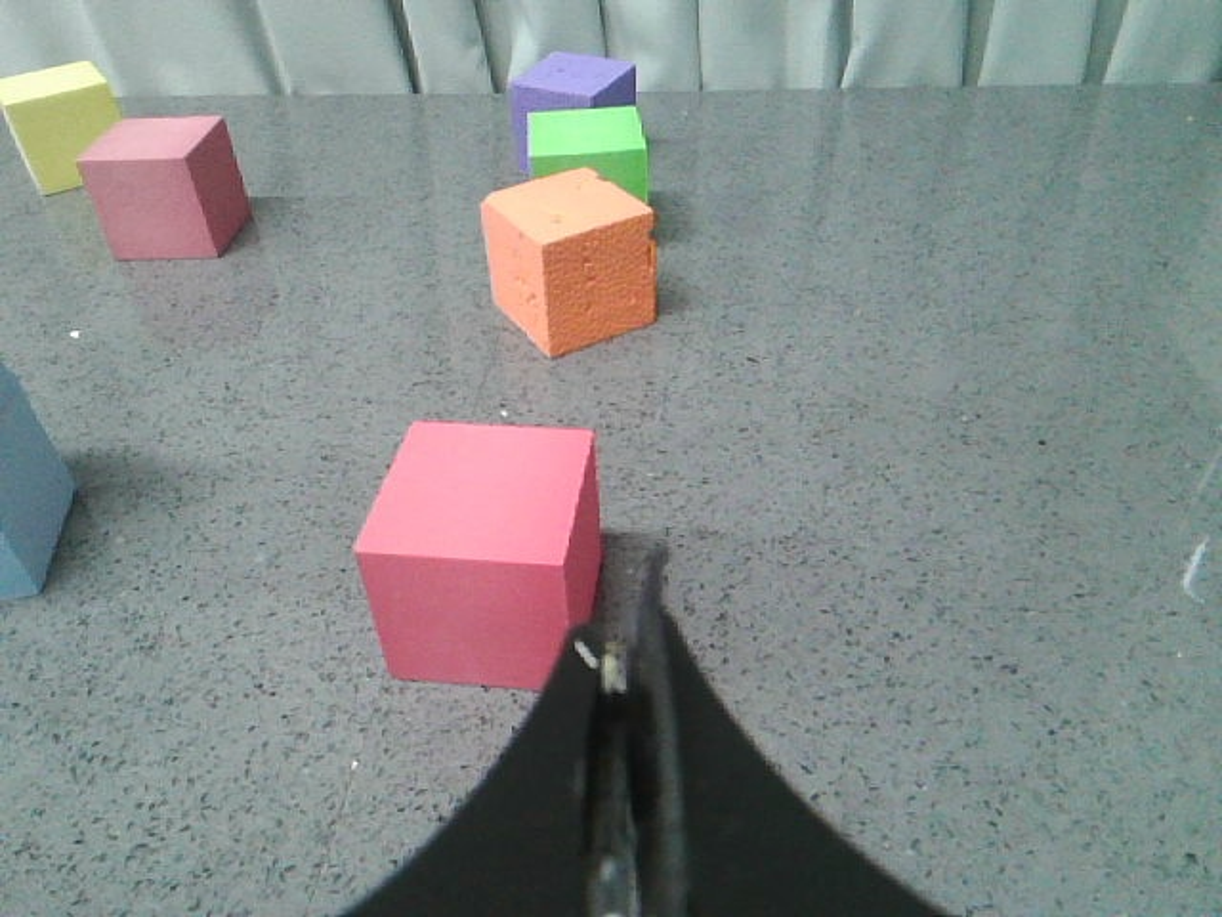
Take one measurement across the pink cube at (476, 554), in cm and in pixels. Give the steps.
Physical span: about 8.2 cm
Endpoints: (471, 682), (483, 426)
Span in pixels = sqrt((483 - 471)^2 + (682 - 426)^2) = 256 px
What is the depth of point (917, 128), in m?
0.644
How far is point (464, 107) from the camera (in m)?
0.712
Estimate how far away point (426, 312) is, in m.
0.484
